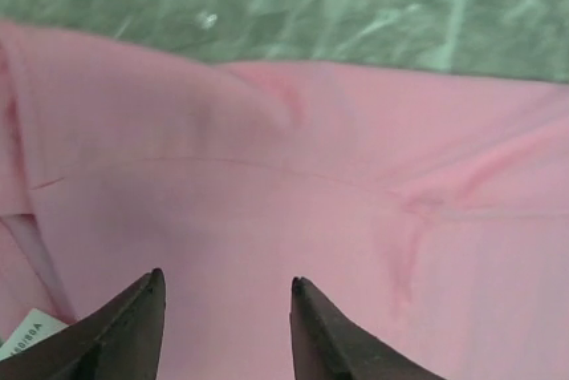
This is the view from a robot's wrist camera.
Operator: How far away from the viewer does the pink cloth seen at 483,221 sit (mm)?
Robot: 337
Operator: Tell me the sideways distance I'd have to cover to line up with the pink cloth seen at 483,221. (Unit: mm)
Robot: 158 to the right
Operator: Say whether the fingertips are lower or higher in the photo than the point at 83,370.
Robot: higher
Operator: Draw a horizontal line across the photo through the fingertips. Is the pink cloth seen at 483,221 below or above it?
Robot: above
